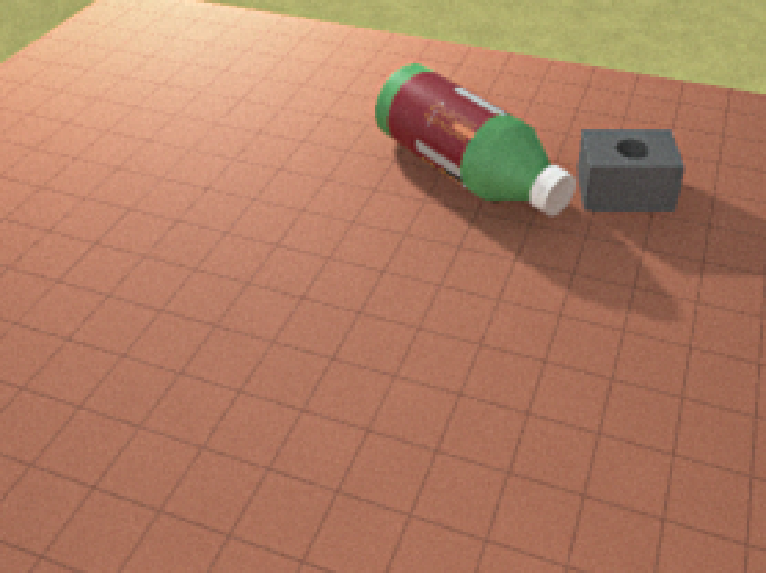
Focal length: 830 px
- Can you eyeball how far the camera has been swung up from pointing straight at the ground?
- 46°
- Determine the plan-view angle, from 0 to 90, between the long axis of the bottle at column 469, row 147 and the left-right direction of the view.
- 51°
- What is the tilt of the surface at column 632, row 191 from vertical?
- 0°
